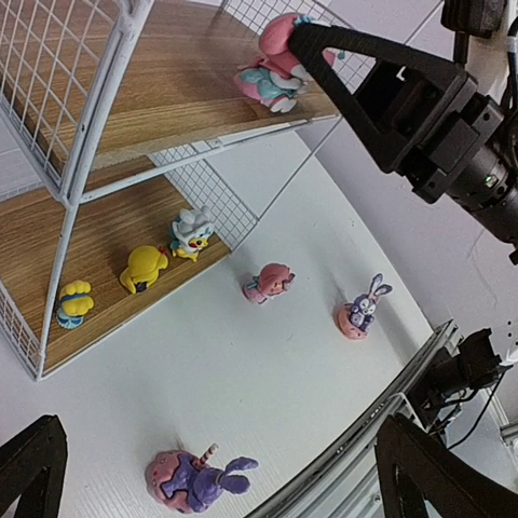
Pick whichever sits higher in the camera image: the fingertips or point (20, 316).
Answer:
In the camera image, point (20, 316) appears higher than the fingertips.
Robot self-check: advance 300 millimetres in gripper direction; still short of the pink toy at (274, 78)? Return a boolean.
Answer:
false
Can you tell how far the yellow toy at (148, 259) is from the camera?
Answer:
It's roughly 353 millimetres from the lens.
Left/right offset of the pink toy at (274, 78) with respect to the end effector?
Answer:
Looks like 27 millimetres right.
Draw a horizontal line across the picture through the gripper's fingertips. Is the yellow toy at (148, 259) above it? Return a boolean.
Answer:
True.
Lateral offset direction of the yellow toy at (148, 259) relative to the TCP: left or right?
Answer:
Left, I think.
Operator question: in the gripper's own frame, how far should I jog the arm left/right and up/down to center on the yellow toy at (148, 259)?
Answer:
Shift 73 millimetres left and 69 millimetres down.
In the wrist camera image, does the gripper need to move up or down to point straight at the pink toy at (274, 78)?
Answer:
Should be up.
